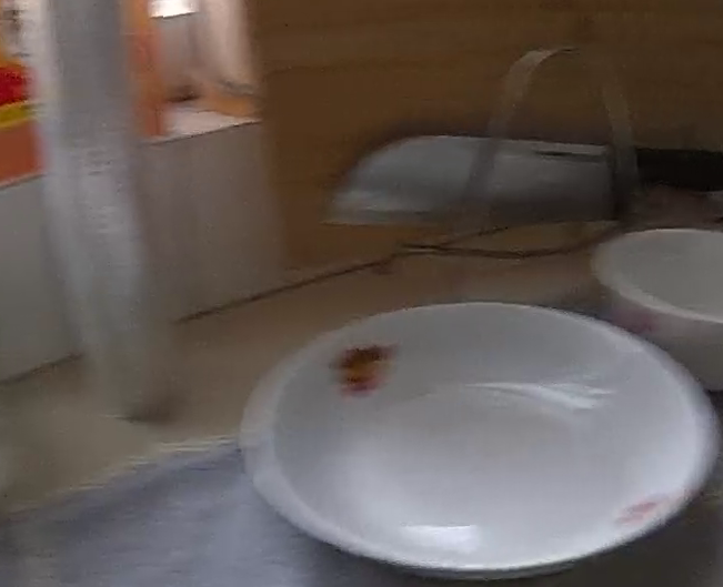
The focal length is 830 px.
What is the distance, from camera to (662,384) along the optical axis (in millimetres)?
340

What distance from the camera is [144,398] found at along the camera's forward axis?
401mm

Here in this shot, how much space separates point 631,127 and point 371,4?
0.18m

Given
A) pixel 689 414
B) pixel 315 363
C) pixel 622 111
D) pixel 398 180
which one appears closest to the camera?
pixel 689 414

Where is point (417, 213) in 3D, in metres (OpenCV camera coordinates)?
(0.028, -0.042, 0.432)

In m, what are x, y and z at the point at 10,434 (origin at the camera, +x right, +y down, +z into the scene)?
(-0.182, 0.065, 0.397)

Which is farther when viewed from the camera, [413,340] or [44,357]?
[44,357]

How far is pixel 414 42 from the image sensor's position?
42.7 centimetres

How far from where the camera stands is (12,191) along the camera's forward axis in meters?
0.41

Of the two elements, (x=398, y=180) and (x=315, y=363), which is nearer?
(x=315, y=363)

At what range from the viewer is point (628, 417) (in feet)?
1.13

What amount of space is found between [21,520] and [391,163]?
0.24 metres

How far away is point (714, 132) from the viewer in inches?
20.71

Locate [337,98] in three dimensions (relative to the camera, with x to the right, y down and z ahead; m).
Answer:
(-0.014, -0.099, 0.412)

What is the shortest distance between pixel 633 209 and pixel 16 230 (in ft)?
1.16

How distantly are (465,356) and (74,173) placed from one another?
0.666 feet

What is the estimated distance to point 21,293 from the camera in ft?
1.43

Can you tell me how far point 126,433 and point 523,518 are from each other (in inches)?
7.75

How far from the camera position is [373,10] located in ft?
1.36

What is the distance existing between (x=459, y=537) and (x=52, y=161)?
9.41 inches

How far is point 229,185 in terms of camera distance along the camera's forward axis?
0.48 metres

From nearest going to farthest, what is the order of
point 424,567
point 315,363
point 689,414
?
1. point 424,567
2. point 689,414
3. point 315,363
